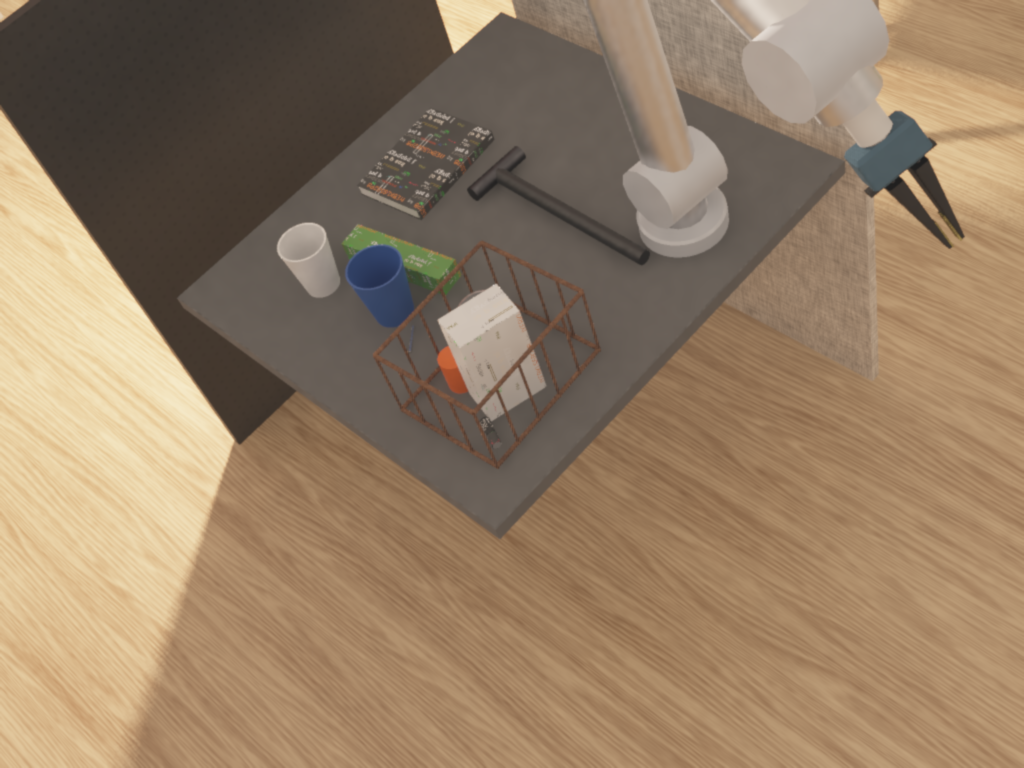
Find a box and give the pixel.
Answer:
(413, 257)

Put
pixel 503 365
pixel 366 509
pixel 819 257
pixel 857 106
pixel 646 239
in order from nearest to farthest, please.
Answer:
pixel 857 106
pixel 503 365
pixel 646 239
pixel 819 257
pixel 366 509

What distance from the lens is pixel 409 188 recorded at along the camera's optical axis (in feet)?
7.283

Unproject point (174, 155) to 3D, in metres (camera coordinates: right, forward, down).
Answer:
(-0.582, 2.352, -0.394)

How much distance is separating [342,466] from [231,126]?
0.711m

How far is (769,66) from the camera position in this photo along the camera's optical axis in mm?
1413

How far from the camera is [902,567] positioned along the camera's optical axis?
2.322 m

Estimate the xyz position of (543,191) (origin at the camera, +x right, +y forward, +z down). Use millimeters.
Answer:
(50, 2144, -303)

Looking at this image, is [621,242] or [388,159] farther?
[388,159]

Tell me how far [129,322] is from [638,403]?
1218 millimetres

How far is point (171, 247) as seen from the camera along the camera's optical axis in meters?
2.441

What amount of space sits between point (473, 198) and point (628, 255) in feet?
1.010

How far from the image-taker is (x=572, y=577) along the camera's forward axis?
8.058 ft

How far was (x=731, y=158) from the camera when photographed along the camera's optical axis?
2.124 meters

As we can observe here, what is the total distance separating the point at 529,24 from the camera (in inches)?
95.59

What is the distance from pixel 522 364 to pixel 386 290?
25.3 centimetres

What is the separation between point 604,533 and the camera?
8.183 ft

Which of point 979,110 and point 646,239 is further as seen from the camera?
point 979,110
